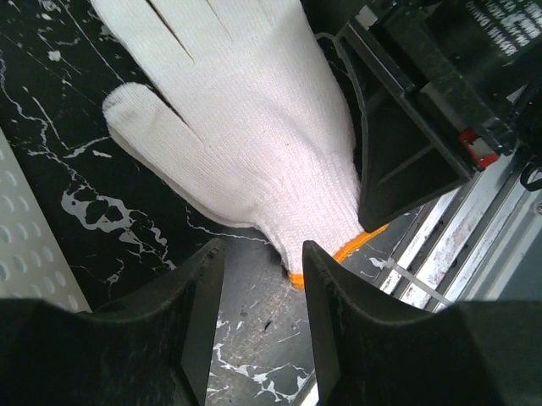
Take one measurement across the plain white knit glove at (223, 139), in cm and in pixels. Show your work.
Real size: about 14.4 cm
Endpoints: (132, 154), (350, 119)
Size in the image = sqrt((350 - 132)^2 + (154 - 119)^2) = 221 px
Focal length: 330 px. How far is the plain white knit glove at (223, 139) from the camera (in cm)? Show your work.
Distance from the camera = focal length * real size / size in the image = 330 * 14.4 / 221 = 21.5 cm
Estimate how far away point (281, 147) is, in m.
0.209
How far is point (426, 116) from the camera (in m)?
0.161
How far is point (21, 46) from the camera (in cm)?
19.6
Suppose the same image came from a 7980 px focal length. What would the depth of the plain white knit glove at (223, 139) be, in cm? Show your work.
Distance from the camera = focal length * real size / size in the image = 7980 * 14.4 / 221 = 520.0 cm
